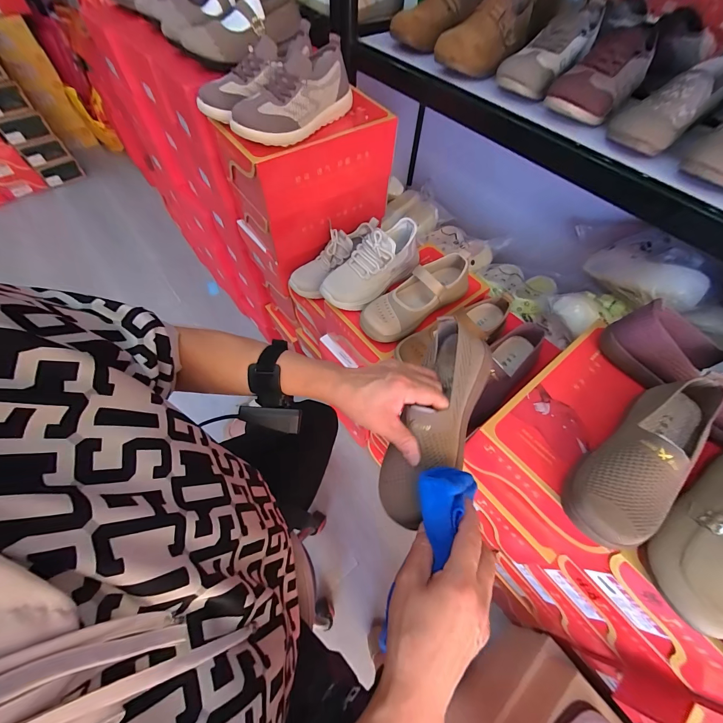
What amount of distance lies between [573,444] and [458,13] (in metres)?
0.78

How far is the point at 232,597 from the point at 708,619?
43.2 centimetres

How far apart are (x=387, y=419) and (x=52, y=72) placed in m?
2.45

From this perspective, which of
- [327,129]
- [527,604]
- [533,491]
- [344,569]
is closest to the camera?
[533,491]

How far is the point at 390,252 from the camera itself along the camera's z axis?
0.59 metres

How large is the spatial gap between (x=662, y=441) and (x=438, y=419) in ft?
0.79

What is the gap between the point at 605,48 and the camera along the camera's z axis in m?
0.47

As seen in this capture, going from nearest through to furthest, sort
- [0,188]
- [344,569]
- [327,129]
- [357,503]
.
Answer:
1. [327,129]
2. [344,569]
3. [357,503]
4. [0,188]

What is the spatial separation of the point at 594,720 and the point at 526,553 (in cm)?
30.5

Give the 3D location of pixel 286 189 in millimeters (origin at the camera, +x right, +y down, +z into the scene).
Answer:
(-141, -323, 592)

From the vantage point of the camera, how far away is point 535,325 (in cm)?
54.7

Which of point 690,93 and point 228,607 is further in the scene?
point 690,93

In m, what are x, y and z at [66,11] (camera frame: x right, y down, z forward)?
(-1.493, -1.773, 1.595)

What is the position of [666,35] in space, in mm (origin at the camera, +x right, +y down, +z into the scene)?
(495, -530, 512)

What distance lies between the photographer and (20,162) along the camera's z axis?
4.934 ft

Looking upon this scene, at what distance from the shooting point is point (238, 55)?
0.57m

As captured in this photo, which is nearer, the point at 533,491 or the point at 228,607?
the point at 228,607

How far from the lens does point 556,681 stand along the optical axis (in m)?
0.61

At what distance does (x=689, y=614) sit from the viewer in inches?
12.06

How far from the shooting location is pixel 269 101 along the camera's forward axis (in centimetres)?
50.4

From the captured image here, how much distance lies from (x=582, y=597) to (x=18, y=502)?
644 millimetres

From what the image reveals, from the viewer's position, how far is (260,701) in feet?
0.64

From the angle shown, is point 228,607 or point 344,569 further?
point 344,569
